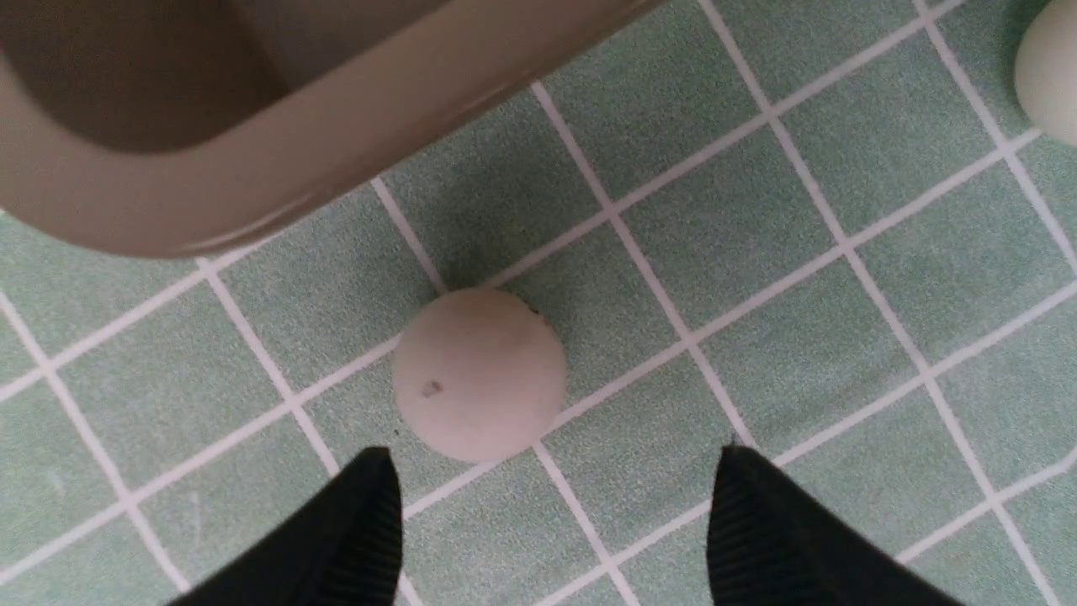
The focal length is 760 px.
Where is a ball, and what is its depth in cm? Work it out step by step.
Pixel: (480, 371)
Endpoints: (414, 319), (543, 432)
Size in the image = sqrt((543 - 414)^2 + (432 - 319)^2) = 171 px
Real size ≈ 3.7 cm
Depth = focal length * real size / size in the image = 760 * 3.7 / 171 = 16.4 cm
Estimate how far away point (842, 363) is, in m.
0.195
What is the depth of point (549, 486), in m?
0.195
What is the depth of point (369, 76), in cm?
9.9
